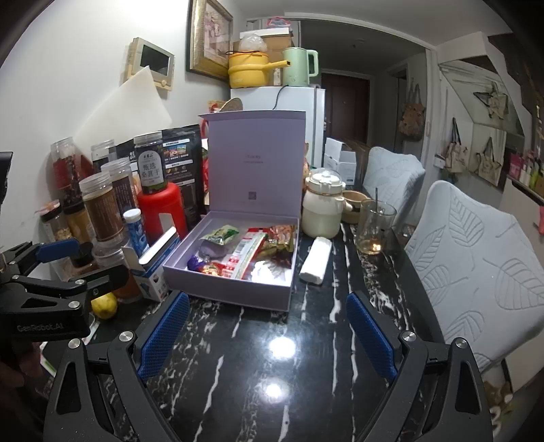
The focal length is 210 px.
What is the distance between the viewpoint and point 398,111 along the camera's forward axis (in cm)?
224.5

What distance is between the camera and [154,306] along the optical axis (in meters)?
0.316

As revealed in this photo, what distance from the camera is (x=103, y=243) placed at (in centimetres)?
26.8

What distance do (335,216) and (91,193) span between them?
48.0 centimetres

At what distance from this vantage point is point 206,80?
2.683 feet

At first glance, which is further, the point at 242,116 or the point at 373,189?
the point at 373,189

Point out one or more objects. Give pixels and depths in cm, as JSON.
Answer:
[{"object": "white roll", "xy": [316, 260], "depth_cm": 40.4}]

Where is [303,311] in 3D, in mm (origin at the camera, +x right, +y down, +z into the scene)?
(58, 130, 322)

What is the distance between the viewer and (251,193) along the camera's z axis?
1.556 feet

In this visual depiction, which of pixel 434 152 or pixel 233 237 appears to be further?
pixel 434 152

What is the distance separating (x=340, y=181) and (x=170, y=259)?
1.293 ft

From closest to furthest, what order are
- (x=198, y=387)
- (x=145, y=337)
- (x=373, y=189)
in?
(x=145, y=337), (x=198, y=387), (x=373, y=189)

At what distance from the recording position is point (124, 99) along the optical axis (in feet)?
1.249

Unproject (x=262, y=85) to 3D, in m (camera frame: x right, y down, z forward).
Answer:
(-0.030, -0.784, 0.925)

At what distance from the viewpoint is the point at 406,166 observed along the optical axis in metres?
0.623

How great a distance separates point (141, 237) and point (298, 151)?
355mm

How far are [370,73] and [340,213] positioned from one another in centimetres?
381.5

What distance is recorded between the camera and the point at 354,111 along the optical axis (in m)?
3.135
